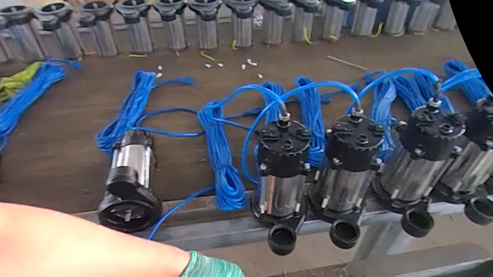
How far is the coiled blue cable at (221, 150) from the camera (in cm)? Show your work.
Endpoints: (210, 102), (233, 210)
True size ~ 27.5 cm
Size in pixels = sqrt((233 - 210)**2 + (210 - 102)**2) = 110 px
Focal length ~ 310 px
Depth = focal length * true size / size in pixels = 310 * 27.5 / 110 = 77.5 cm
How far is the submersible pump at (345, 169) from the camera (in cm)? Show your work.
Endpoints: (366, 116), (331, 241)
True size ~ 24.8 cm
Size in pixels = sqrt((366 - 331)**2 + (241 - 116)**2) = 130 px
Depth = focal length * true size / size in pixels = 310 * 24.8 / 130 = 59.1 cm
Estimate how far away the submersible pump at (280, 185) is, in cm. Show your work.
Endpoints: (289, 118), (276, 254)
True size ~ 26.1 cm
Size in pixels = sqrt((289 - 276)**2 + (254 - 118)**2) = 137 px
Depth = focal length * true size / size in pixels = 310 * 26.1 / 137 = 59.1 cm
